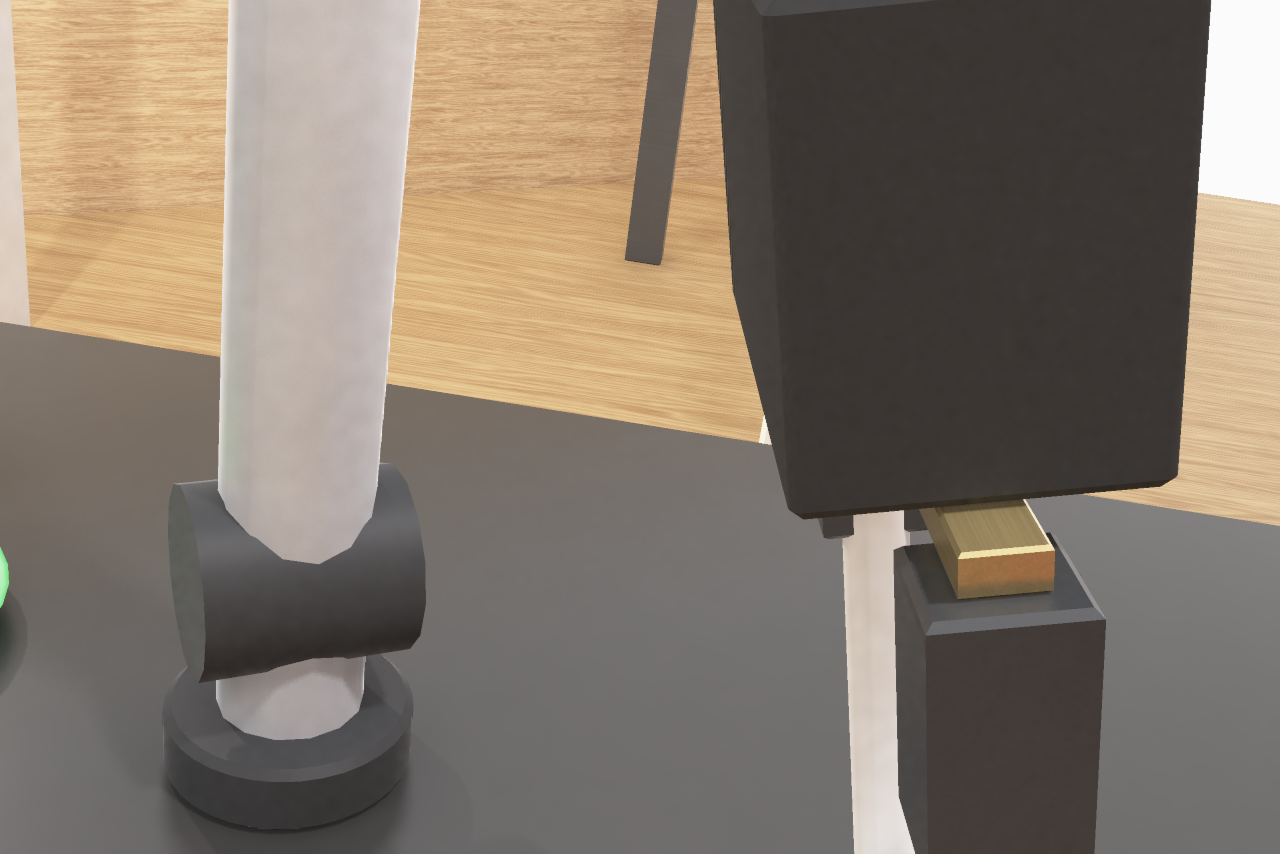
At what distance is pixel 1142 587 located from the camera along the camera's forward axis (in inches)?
38.10

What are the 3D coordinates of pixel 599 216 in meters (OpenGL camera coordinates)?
(-0.111, 0.576, -3.937)

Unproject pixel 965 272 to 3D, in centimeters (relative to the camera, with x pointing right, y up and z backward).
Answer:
(3.4, 1.6, -15.1)

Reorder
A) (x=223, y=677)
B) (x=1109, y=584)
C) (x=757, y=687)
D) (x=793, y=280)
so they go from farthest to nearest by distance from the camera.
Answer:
(x=1109, y=584)
(x=757, y=687)
(x=223, y=677)
(x=793, y=280)

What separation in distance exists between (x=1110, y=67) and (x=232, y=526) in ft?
1.730

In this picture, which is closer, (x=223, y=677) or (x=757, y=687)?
(x=223, y=677)

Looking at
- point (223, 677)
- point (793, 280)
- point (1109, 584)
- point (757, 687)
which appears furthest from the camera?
point (1109, 584)

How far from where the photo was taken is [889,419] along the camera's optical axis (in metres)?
0.158

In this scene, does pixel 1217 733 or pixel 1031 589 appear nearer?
pixel 1031 589

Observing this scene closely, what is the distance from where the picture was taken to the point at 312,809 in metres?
0.654

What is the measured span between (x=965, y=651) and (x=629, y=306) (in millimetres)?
3204

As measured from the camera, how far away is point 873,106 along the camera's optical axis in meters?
0.144

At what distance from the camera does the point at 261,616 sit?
24.19 inches

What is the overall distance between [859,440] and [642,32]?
406.9 cm

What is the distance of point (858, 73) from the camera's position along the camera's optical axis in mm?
142

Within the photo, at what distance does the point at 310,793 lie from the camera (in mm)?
650

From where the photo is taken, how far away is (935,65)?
142mm

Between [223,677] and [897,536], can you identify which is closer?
[897,536]

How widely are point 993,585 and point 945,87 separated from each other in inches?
2.10

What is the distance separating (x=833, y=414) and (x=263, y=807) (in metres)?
0.554

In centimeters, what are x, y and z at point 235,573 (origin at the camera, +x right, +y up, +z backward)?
(-17.1, -6.2, -60.8)

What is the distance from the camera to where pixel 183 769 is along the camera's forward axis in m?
0.658

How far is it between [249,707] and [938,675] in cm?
55.3
